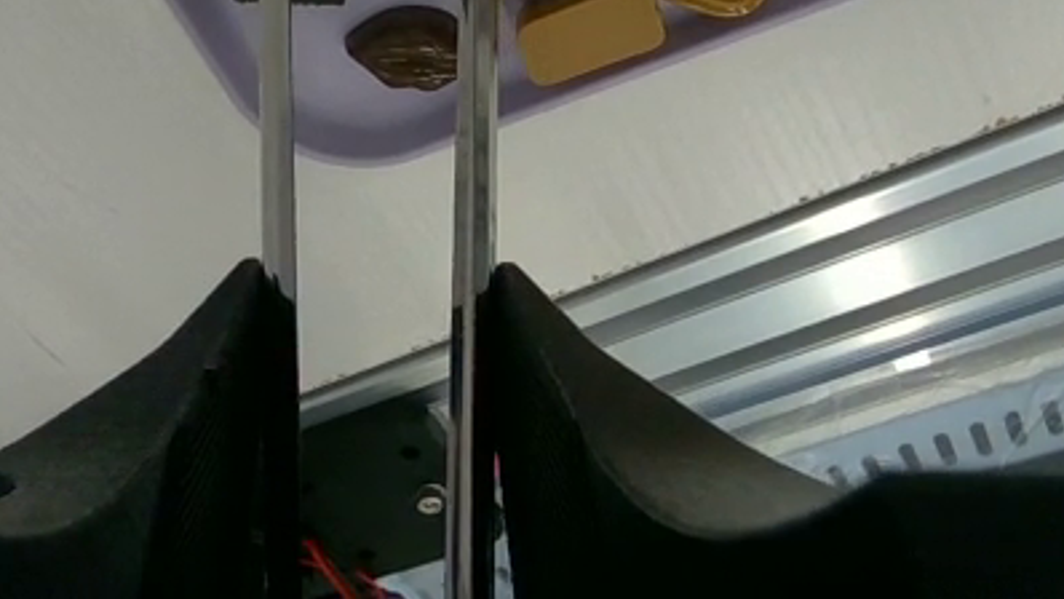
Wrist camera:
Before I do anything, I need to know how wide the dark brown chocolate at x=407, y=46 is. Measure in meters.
Maybe 0.026m.

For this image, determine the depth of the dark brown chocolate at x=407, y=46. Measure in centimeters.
Estimated at 24.8cm.

